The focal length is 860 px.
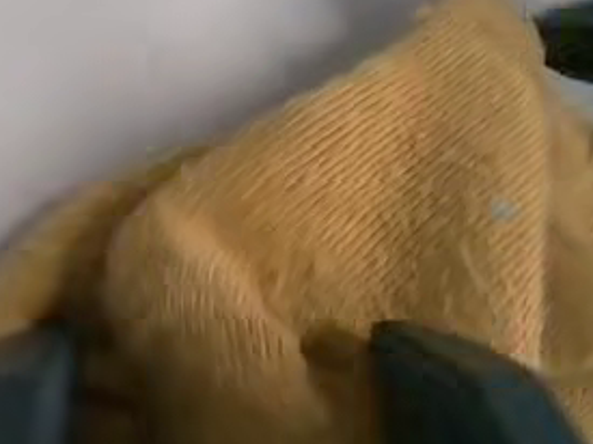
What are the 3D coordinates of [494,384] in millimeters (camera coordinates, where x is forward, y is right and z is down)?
(79, 18, 15)

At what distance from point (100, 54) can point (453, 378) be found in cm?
7.8

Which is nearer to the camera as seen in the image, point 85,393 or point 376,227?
point 85,393

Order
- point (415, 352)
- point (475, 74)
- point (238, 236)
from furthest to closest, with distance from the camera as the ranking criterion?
point (475, 74)
point (238, 236)
point (415, 352)

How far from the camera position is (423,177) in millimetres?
132

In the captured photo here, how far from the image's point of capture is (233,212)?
113 mm

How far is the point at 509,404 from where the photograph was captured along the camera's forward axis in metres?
0.076

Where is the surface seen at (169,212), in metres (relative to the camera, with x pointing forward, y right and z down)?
(0.111, -0.017, -0.001)

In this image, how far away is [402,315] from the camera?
0.116m

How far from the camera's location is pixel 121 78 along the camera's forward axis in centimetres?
13.0

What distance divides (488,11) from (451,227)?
7.8cm

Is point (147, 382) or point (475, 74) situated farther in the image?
point (475, 74)

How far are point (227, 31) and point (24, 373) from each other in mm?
84

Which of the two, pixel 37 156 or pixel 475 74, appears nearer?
pixel 37 156

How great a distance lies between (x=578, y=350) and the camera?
157 millimetres

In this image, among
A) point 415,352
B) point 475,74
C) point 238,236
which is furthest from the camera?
point 475,74

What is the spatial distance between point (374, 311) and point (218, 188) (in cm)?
2.6

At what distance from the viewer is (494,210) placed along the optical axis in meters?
0.130

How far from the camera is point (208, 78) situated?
14.0 centimetres

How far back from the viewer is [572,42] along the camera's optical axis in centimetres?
18.7

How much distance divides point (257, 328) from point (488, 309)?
1.49 inches

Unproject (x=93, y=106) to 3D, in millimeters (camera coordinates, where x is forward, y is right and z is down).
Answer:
(123, -30, -17)

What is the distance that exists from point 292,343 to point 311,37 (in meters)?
0.085
